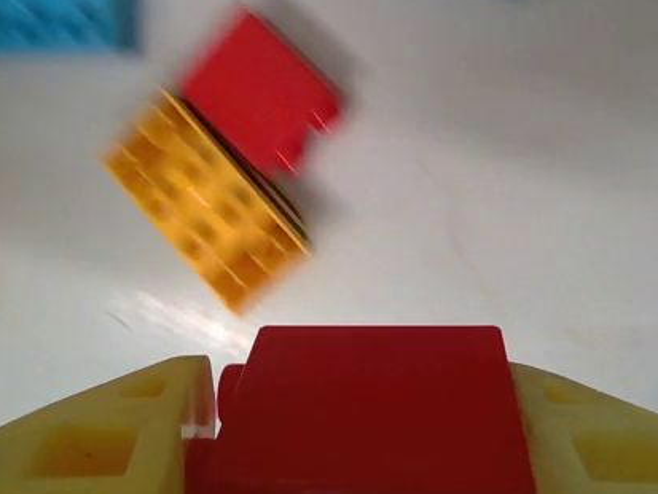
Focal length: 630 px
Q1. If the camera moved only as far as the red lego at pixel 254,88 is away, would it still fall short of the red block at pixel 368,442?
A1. No.

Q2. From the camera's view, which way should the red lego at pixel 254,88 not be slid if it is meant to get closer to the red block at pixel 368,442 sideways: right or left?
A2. Left.

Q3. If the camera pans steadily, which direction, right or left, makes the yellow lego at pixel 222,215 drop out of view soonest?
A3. Right.

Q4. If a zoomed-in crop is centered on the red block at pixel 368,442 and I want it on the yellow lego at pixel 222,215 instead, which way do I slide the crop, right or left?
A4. Left.

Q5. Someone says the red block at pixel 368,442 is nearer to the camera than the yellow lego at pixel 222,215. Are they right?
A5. Yes.

